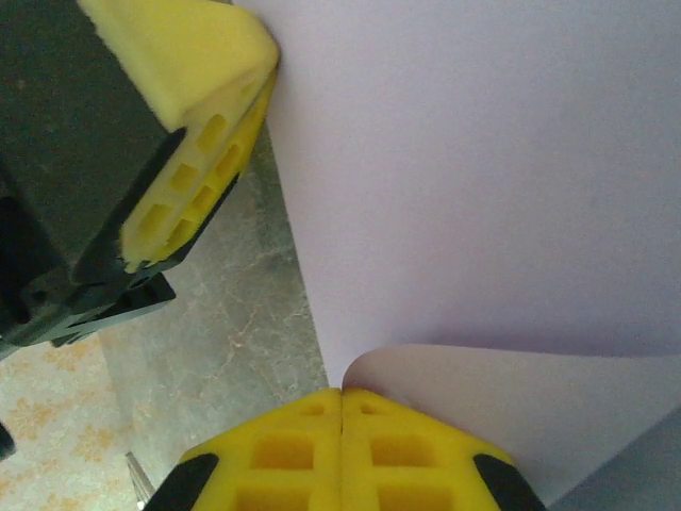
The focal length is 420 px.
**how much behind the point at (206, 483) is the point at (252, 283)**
Depth difference is 9.1cm.

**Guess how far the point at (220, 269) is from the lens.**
16.6cm from the camera.

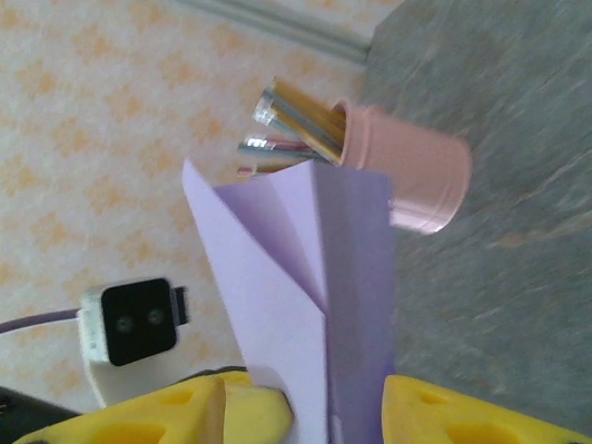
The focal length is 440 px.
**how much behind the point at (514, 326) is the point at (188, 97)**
Depth difference is 38.5cm.

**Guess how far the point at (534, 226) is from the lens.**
28.5cm from the camera.

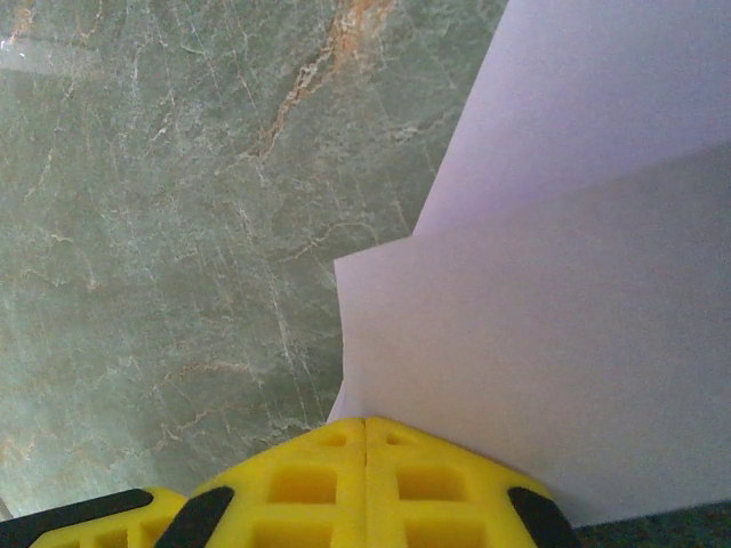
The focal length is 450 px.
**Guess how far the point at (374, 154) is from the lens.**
7.9cm from the camera.

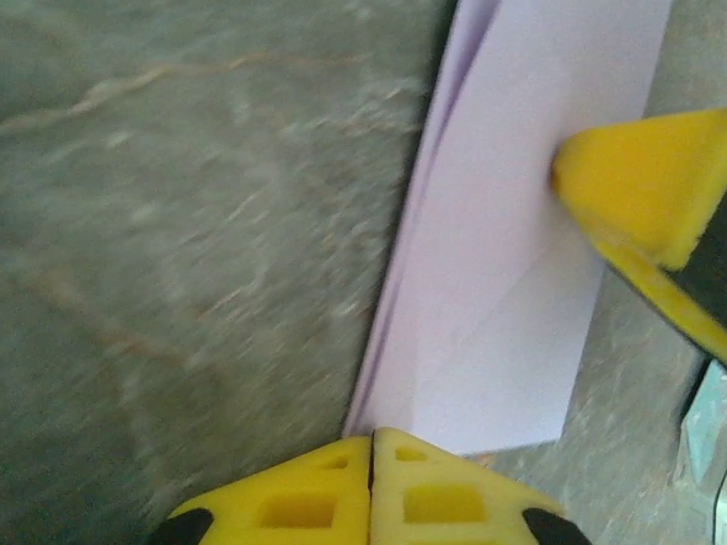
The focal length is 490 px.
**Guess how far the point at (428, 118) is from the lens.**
8.9cm from the camera.

